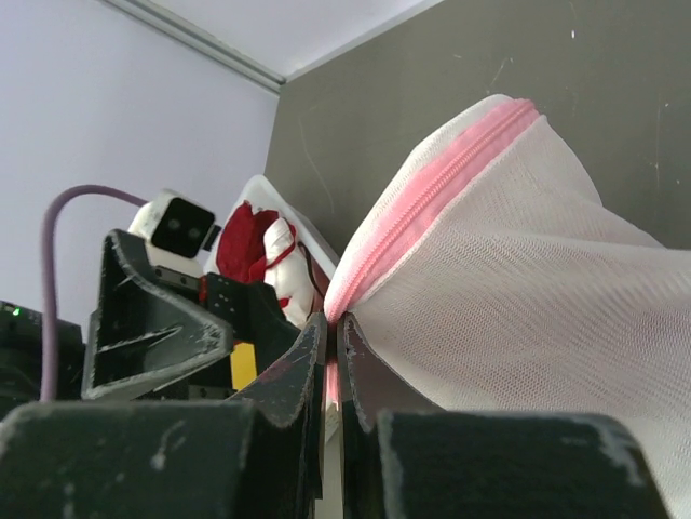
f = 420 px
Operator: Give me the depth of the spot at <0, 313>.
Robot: 25.6 centimetres
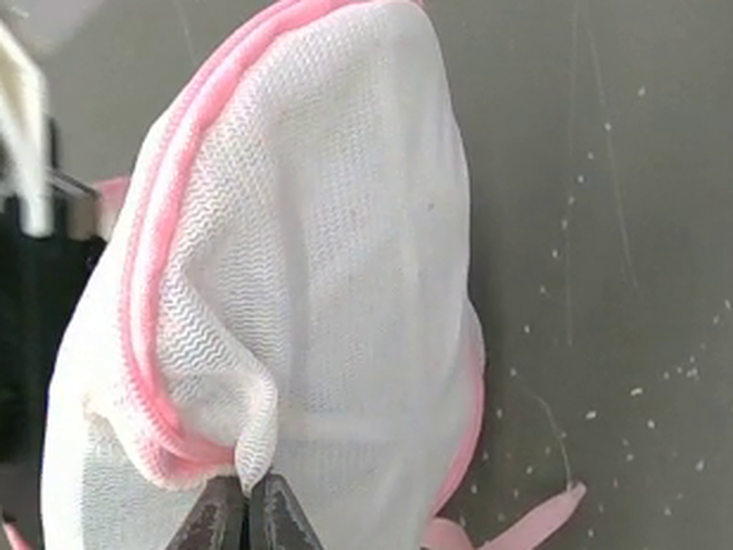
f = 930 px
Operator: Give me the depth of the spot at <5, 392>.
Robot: 18.4 centimetres
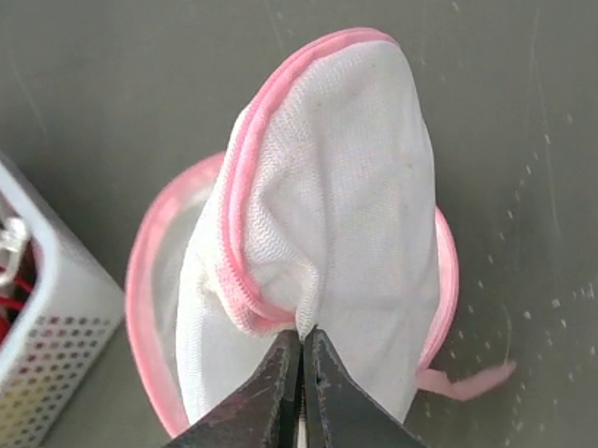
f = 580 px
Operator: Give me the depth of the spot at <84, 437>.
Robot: 44.5 centimetres
